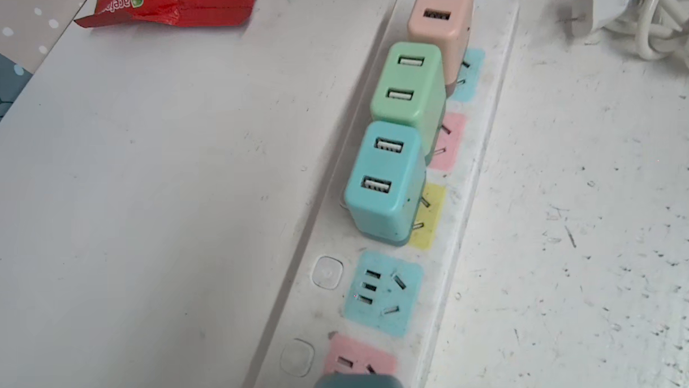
Picture a shutter sliding down over the image from the top. Which gets covered first: the white power strip at (x=482, y=139) or the free blue socket at (x=382, y=295)?

the white power strip

If a robot misplaced the white power strip at (x=482, y=139) onto the pink socket at (x=361, y=359)'s location, which direction in the image fixes it, left or right?

right

If this photo were flipped left-to-right, would the white power strip at (x=482, y=139) appear to the right or left of the pink socket at (x=361, y=359)?

left

